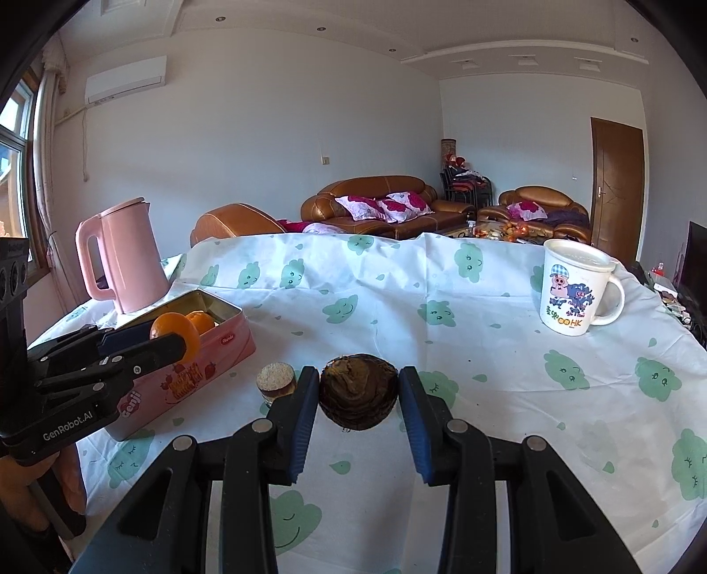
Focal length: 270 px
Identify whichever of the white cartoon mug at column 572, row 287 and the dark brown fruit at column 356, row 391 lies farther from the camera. the white cartoon mug
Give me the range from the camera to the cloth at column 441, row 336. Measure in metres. roughly 0.278 m
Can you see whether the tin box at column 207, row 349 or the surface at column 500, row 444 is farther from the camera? the tin box at column 207, row 349
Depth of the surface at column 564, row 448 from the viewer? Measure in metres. roughly 0.134 m
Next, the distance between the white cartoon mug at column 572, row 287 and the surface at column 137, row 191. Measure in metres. roughly 2.690 m
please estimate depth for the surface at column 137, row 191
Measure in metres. roughly 1.595 m
